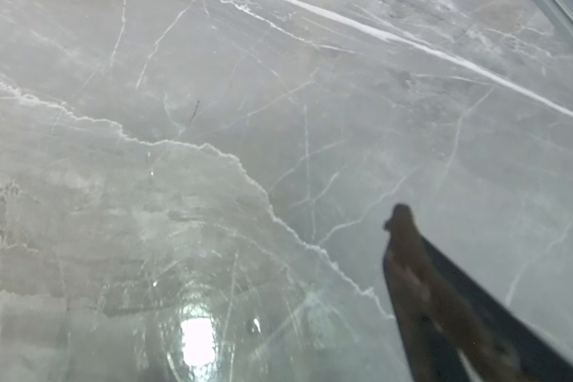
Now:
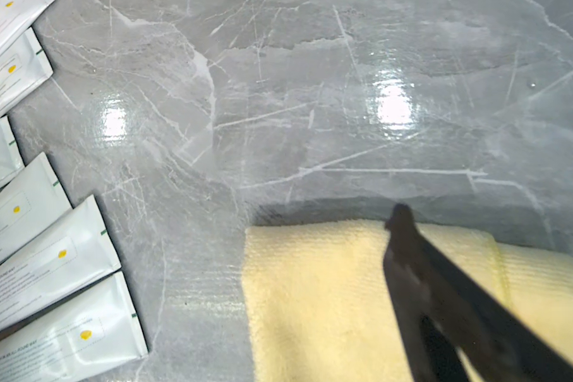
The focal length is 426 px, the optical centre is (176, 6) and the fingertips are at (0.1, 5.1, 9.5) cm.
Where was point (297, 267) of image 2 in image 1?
out of view
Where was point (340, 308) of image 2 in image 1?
out of view
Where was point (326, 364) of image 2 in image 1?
out of view
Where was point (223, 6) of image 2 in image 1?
out of view
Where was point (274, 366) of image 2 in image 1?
out of view
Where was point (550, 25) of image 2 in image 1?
[275, 221]
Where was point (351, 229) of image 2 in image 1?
out of view
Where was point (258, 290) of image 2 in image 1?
out of view
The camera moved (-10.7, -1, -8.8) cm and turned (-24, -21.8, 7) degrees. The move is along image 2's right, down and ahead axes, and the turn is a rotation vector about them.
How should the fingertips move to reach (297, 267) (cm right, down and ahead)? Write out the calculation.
In image 1: out of view, so can't triangulate
Estimated depth ≈ 23.5 cm
Right of the camera ≈ 6.7 cm
Down from the camera ≈ 13.4 cm
Offset = (right, down, depth) − fingertips = (6.7, 13.4, 23.5) − (0.1, 5.1, 9.5) = (6.6, 8.3, 14.0) cm
Between the fingers? no
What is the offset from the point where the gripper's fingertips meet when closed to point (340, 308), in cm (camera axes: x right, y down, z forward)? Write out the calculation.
In image 1: out of view, so can't triangulate
Estimated depth ≈ 22.7 cm
Right of the camera ≈ 8.8 cm
Down from the camera ≈ 15.0 cm
Offset = (right, down, depth) − fingertips = (8.8, 15.0, 22.7) − (0.1, 5.1, 9.5) = (8.7, 9.9, 13.2) cm
Between the fingers? no
